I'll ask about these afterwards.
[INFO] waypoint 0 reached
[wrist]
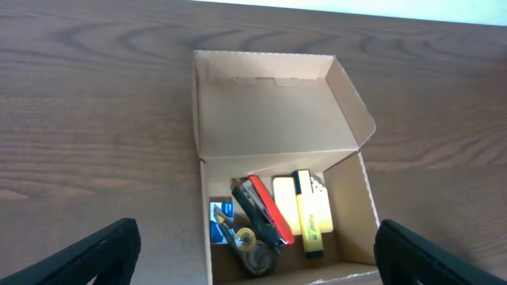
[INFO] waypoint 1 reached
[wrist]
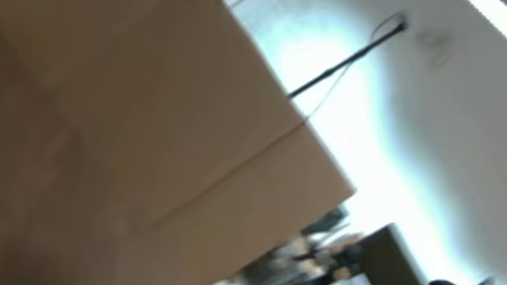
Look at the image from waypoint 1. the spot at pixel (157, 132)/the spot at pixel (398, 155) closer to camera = The spot at pixel (157, 132).
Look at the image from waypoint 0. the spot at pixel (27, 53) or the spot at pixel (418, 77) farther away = The spot at pixel (418, 77).
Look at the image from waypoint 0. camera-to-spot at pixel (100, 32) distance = 41.4 cm.
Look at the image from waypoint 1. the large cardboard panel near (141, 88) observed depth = 97.8 cm.
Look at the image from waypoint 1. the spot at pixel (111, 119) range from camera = 99.1 cm.
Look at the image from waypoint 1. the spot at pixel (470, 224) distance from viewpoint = 411.5 cm.
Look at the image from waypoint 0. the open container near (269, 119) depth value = 31.6 cm.
